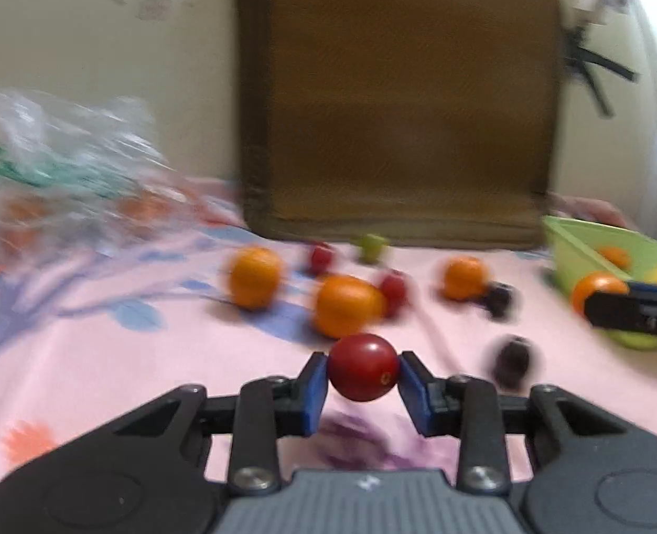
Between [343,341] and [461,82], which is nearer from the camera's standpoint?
[343,341]

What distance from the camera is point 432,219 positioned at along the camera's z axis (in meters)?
0.40

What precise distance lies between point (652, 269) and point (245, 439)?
45.7cm

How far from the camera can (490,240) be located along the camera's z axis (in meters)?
0.39

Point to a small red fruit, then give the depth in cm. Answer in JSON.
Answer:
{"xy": [363, 367], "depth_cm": 13.1}

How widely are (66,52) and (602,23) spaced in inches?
25.39

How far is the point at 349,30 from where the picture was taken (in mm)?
337

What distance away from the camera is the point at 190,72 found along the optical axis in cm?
34.7

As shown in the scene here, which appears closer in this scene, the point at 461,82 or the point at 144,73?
the point at 144,73

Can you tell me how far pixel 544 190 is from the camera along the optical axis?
454 millimetres

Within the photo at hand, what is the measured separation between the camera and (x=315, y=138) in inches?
15.25

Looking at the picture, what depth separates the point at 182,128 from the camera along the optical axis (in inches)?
14.67

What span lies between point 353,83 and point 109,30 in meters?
0.27

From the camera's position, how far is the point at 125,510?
4.8 centimetres

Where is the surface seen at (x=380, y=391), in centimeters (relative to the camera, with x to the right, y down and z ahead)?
(1.8, 4.4, 13.3)

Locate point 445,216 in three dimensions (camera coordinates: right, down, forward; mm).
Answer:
(125, -55, 405)

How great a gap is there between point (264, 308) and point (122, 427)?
16.7 centimetres

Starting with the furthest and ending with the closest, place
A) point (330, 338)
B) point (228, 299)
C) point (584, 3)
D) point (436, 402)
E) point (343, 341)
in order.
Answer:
point (584, 3), point (228, 299), point (330, 338), point (343, 341), point (436, 402)
